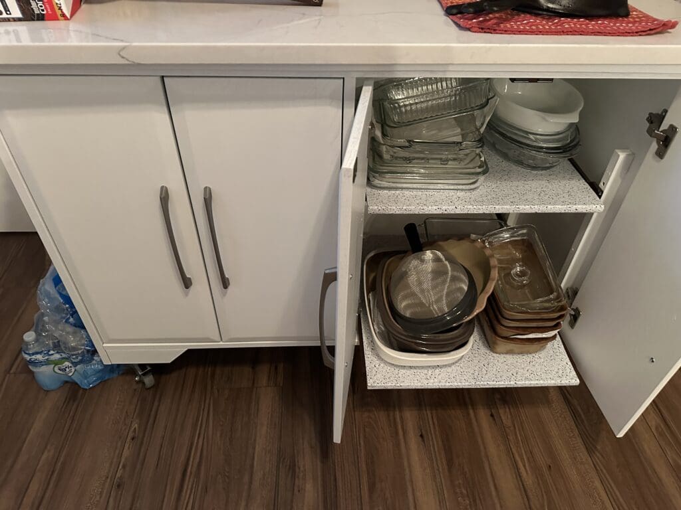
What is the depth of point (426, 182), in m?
1.074
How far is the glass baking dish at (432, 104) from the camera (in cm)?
108.4
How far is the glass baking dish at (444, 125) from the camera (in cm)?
107.9
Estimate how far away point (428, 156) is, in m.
1.064
